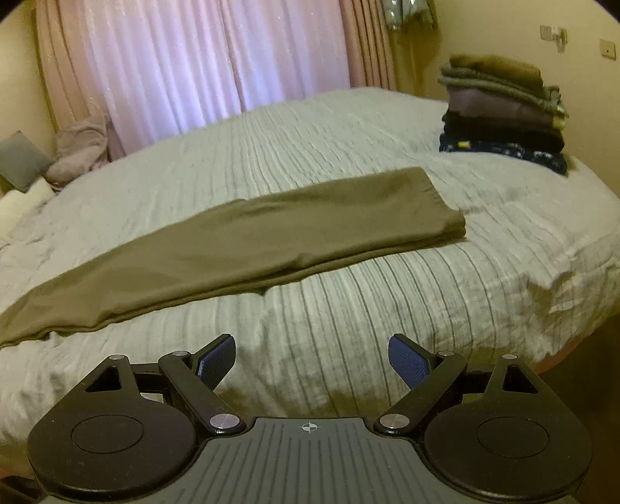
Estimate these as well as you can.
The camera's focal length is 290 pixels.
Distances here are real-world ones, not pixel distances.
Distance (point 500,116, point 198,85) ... 184.3 cm
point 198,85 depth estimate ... 156.6 cm
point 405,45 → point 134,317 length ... 233.6 cm
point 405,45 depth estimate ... 162.1 cm
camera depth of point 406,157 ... 56.2 cm
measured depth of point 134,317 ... 27.7 cm
